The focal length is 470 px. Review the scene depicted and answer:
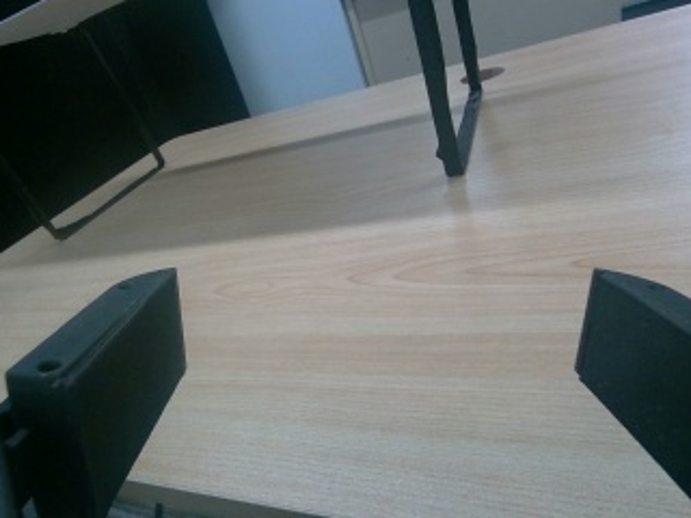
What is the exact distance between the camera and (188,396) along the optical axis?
236mm

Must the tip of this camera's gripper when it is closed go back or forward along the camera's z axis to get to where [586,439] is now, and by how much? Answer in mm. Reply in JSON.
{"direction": "forward", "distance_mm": 43}

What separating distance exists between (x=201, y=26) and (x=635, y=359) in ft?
6.287

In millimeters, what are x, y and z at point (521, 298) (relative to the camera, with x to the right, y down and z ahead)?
(83, 19, 222)

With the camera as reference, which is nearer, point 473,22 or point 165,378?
point 165,378

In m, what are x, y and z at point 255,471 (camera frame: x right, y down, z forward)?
(-0.035, 0.084, 0.184)

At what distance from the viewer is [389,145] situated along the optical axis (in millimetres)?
467

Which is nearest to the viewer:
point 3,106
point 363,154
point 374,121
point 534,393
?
point 534,393

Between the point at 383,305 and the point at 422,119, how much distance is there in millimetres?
317

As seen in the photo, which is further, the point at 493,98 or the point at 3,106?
the point at 3,106

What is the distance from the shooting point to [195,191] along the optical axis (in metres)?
0.548

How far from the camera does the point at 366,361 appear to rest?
21.9 centimetres

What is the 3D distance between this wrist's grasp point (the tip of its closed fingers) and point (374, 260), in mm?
181

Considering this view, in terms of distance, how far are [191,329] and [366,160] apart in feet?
0.798

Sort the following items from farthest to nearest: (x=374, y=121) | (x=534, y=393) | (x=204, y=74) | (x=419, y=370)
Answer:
1. (x=204, y=74)
2. (x=374, y=121)
3. (x=419, y=370)
4. (x=534, y=393)

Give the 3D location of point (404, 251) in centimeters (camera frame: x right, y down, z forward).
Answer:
(3.7, -0.5, 29.1)

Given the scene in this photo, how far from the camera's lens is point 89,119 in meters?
1.349

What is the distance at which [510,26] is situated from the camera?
1.551 meters

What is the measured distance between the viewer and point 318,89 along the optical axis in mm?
1899

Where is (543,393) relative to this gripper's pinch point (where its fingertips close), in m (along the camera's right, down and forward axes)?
(0.066, 0.044, 0.063)

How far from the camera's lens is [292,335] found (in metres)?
0.253

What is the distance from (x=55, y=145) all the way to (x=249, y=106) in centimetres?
92.2

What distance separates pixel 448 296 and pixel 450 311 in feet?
0.040

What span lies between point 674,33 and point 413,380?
0.522 meters

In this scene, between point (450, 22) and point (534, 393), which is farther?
point (450, 22)

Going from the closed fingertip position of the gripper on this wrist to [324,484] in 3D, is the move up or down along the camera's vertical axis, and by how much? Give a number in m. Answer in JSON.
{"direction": "down", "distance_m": 0.076}

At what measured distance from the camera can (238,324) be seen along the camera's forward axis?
277 millimetres
